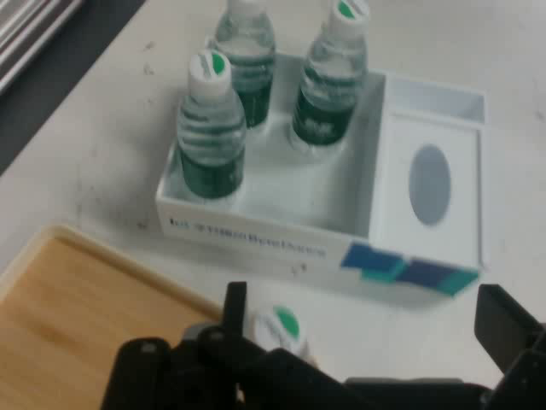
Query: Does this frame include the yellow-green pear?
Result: no
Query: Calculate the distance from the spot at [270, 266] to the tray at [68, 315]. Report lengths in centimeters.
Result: 19.0 cm
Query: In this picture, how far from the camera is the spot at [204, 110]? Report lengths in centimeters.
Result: 40.5 cm
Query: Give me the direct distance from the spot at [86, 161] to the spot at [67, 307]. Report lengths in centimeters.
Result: 15.6 cm
